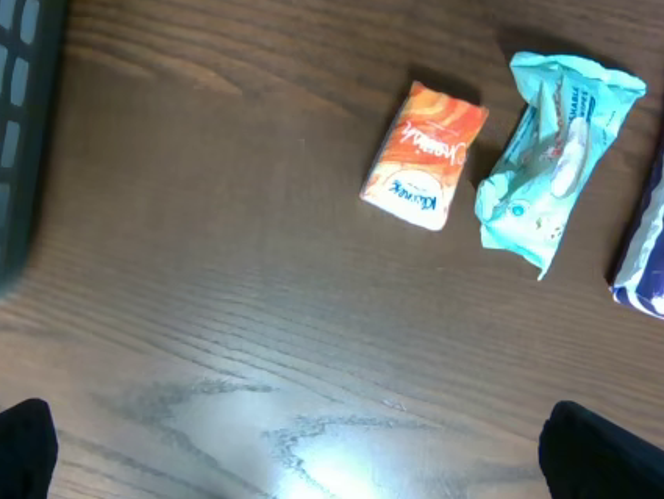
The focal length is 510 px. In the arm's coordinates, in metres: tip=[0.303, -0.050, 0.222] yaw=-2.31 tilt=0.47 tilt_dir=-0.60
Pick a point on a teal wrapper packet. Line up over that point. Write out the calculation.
Teal wrapper packet: pixel (578, 94)
Going straight down, the gripper lands at: (319, 304)
Error right in the picture ≈ 0.139 m
Error up in the picture ≈ 0.120 m
Picture right, in the arm's axes = (cos(yaw), sin(yaw)) = (cos(-2.31), sin(-2.31)) = (-0.674, -0.739)
Picture up, in the arm's axes = (-sin(yaw), cos(yaw)) = (0.739, -0.674)
Move = error right × picture right + error up × picture up = 0.139 × (-0.674, -0.739) + 0.120 × (0.739, -0.674) = (-0.005, -0.184) m
Goal = tip + move = (0.303, -0.050) + (-0.005, -0.184) = (0.298, -0.234) m
Length of the move = √((-0.005)² + (-0.184)²) = 0.184 m
Already lined up (within 0.02 m)? 0.184 ≥ 0.02, so no
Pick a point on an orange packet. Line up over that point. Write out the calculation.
Orange packet: pixel (439, 122)
Going straight down, the gripper lands at: (319, 304)
Error right in the picture ≈ 0.067 m
Error up in the picture ≈ 0.107 m
Picture right, in the arm's axes = (cos(yaw), sin(yaw)) = (cos(-2.31), sin(-2.31)) = (-0.674, -0.739)
Picture up, in the arm's axes = (-sin(yaw), cos(yaw)) = (0.739, -0.674)
Move = error right × picture right + error up × picture up = 0.067 × (-0.674, -0.739) + 0.107 × (0.739, -0.674) = (0.034, -0.122) m
Goal = tip + move = (0.303, -0.050) + (0.034, -0.122) = (0.337, -0.172) m
Length of the move = √(0.034² + (-0.122)²) = 0.127 m
Already lined up (within 0.02 m)? 0.127 ≥ 0.02, so no
